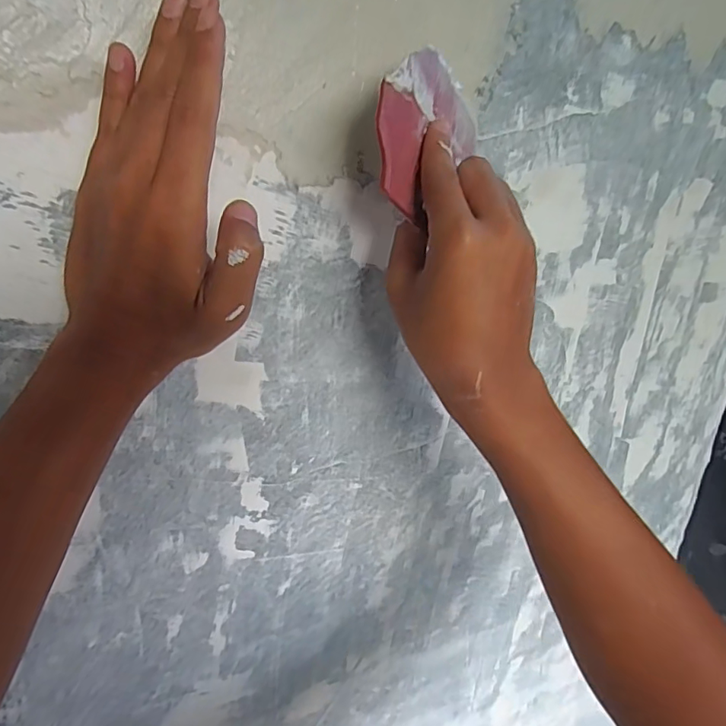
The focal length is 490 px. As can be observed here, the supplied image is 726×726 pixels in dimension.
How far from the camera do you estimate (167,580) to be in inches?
13.16

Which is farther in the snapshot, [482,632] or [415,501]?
[482,632]

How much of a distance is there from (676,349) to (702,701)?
0.391 meters

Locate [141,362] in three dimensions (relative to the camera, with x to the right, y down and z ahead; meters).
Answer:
(-0.105, 0.000, 0.232)

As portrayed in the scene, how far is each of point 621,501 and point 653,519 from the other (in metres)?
0.444

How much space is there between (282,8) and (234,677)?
0.461 meters

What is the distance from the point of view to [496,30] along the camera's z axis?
0.323m

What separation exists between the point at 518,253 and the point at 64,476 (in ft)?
0.760

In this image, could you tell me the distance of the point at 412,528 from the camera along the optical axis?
43.4 centimetres

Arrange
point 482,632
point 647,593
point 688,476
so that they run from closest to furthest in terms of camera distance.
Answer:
point 647,593, point 482,632, point 688,476

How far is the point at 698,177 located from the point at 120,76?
495mm

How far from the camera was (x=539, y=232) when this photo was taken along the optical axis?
39.7cm

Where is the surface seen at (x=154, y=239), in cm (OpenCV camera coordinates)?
(-9.0, -5.3, 21.1)

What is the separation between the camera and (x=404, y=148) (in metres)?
0.258

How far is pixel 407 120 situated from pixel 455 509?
33.5 cm

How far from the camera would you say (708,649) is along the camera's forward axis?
0.798 feet

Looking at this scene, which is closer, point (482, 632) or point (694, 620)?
point (694, 620)

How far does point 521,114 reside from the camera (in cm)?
35.5

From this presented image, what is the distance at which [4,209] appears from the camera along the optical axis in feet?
0.761

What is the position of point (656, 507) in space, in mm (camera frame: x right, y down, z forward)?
(370, 182, 617)

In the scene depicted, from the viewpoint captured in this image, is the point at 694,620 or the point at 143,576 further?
the point at 143,576

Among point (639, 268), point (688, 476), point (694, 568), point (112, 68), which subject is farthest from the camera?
point (694, 568)

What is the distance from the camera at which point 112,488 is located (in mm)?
298
